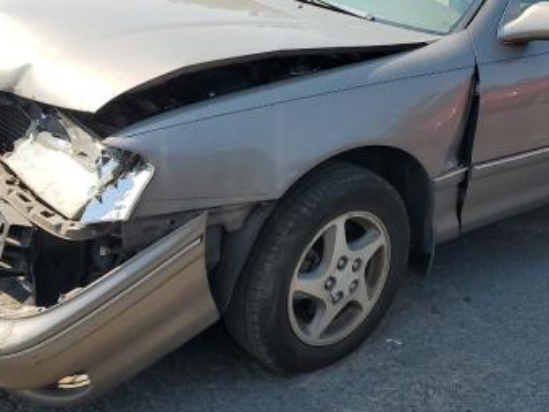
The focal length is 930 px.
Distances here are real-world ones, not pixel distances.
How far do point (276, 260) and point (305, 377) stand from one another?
53cm

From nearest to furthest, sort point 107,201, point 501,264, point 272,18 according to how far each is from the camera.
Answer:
point 107,201 < point 272,18 < point 501,264

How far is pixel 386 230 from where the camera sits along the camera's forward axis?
11.2 feet

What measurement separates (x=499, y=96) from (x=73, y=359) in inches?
78.2

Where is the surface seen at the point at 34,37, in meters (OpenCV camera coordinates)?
(-0.77, -0.54, 3.03)

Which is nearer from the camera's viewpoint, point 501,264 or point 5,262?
point 5,262

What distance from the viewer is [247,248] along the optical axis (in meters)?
3.00

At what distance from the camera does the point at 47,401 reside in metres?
2.78

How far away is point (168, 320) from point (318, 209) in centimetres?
62

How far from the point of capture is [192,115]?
282cm

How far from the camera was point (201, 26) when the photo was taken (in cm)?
321

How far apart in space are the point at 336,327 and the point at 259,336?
1.32 ft

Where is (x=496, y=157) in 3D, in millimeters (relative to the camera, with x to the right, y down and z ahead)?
(922, -200, 3803)

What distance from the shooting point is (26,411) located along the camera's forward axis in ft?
10.0

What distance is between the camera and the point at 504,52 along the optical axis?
371cm

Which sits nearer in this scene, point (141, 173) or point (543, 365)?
point (141, 173)

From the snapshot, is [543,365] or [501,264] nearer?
[543,365]

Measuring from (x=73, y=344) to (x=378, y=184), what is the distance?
121 cm

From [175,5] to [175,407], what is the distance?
4.83 ft

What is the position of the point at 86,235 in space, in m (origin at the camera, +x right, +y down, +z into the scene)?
(-0.52, 0.08, 2.66)

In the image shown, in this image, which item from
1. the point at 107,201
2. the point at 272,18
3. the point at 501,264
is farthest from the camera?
the point at 501,264

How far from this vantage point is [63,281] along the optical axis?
284 cm

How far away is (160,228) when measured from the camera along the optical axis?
277 centimetres
